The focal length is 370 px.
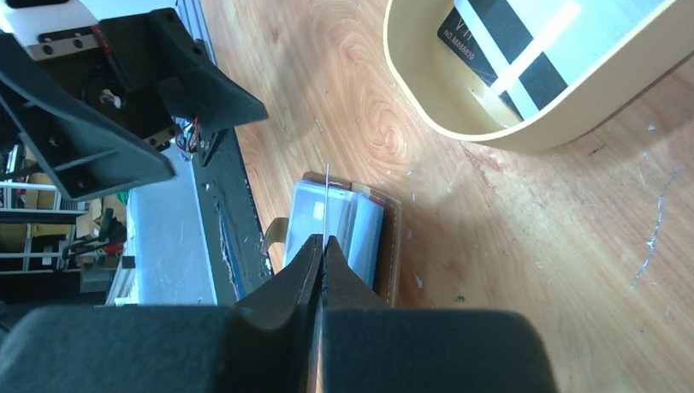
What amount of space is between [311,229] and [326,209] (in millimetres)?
20

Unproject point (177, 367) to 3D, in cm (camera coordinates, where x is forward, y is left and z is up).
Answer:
(3.0, 1.4, -1.4)

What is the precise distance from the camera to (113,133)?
20.4cm

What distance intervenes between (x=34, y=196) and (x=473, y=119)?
15.626 feet

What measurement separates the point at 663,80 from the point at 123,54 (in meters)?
0.310

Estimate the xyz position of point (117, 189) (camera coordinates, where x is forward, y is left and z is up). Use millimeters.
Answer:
(225, 143, 4)

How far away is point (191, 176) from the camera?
1.673ft

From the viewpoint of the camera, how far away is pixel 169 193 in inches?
23.50

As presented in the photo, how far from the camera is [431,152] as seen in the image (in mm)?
200

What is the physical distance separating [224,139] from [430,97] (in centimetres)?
32.4

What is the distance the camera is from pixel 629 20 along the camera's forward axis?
0.412 ft

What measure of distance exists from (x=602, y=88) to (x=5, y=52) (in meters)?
0.284

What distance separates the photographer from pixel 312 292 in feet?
0.283

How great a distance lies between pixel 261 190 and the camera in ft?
1.153

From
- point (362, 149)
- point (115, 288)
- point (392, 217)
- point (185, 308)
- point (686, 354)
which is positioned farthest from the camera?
point (115, 288)

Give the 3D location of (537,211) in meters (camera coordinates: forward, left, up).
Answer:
(0.155, -0.080, -0.006)

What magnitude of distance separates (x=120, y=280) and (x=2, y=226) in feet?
15.357

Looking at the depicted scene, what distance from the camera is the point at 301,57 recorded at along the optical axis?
1.024 feet

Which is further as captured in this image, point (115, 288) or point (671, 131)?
point (115, 288)

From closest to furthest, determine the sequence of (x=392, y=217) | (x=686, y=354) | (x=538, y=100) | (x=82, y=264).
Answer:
(x=686, y=354) → (x=538, y=100) → (x=392, y=217) → (x=82, y=264)

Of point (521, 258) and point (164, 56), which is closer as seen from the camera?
point (521, 258)

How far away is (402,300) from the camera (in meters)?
0.208

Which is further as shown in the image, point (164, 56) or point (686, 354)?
point (164, 56)
